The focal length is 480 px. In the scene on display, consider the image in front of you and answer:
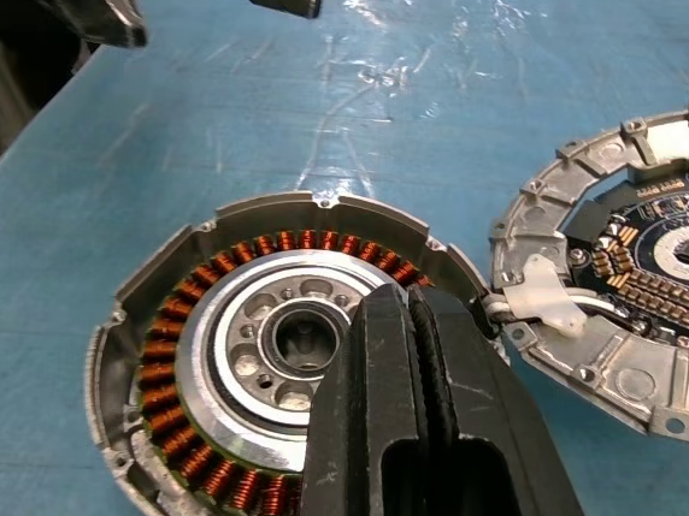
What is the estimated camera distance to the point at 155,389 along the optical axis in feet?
0.360

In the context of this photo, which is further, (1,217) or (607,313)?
(1,217)

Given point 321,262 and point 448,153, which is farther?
point 448,153

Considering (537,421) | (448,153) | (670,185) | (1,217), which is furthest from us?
(448,153)

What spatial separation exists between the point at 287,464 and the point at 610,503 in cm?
8.7

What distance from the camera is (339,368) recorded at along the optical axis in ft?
0.239

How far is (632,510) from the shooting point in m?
0.122

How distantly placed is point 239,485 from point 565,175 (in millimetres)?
117

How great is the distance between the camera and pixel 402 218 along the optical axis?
0.139m

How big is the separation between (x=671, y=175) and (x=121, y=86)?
0.786ft

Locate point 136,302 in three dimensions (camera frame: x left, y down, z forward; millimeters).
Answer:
(52, 11, 119)

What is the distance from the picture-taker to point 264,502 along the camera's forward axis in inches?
3.79

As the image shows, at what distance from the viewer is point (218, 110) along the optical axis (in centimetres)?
22.9

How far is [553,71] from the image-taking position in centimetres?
28.0

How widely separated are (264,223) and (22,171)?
123 mm

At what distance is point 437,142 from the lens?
0.224 meters

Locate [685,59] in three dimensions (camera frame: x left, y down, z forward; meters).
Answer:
(-0.221, -0.129, 0.303)

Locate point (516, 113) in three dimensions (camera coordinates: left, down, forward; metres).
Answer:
(-0.090, -0.075, 0.247)

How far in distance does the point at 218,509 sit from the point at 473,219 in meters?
0.138

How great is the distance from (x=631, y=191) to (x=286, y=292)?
97mm

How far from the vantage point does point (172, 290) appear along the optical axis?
127mm

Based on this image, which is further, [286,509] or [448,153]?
[448,153]

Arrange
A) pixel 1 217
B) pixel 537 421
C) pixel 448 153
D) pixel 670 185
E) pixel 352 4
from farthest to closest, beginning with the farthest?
pixel 352 4 → pixel 448 153 → pixel 1 217 → pixel 670 185 → pixel 537 421
